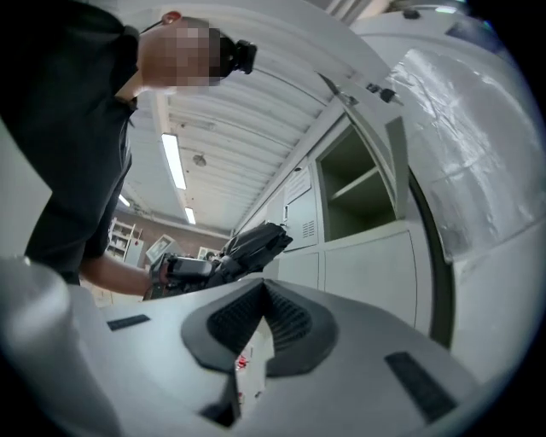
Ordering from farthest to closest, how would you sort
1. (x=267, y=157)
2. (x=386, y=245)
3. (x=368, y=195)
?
(x=267, y=157) → (x=368, y=195) → (x=386, y=245)

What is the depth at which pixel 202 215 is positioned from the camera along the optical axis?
4.01 m

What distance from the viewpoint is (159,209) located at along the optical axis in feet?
11.33

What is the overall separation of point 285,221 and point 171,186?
9.890 ft

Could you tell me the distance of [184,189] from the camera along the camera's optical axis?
274.4cm

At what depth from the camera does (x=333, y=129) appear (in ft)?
3.93

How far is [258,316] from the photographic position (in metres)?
0.10

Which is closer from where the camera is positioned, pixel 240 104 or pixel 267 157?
pixel 240 104

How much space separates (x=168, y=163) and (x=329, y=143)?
6.803ft

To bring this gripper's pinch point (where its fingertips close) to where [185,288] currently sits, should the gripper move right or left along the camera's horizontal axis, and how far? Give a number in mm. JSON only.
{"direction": "left", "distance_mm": 141}

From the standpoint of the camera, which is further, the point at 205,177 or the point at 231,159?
the point at 205,177

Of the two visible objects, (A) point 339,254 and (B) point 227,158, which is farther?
(B) point 227,158

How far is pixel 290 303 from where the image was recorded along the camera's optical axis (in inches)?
2.83

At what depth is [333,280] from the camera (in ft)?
1.14

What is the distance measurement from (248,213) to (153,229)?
11.877 ft

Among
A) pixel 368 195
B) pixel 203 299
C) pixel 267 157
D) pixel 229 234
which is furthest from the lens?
pixel 229 234

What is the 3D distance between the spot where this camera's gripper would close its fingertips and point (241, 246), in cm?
13.8

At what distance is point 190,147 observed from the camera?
1.69 metres

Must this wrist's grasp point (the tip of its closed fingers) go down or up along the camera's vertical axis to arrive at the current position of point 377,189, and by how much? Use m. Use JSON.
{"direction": "up", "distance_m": 0.162}

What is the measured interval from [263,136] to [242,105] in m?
0.49

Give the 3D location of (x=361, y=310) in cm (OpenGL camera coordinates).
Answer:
(4.9, -5.1, -5.3)

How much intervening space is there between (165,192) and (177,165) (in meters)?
1.70

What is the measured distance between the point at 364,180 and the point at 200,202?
3657 mm

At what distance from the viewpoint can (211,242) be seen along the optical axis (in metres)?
4.49

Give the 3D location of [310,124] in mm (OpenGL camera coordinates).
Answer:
(495, 1156, -1361)

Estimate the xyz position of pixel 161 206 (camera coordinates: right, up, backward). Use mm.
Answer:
(-3359, 343, -3261)

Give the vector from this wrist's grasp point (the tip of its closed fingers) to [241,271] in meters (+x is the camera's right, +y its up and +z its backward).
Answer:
(-0.048, -0.047, -0.116)
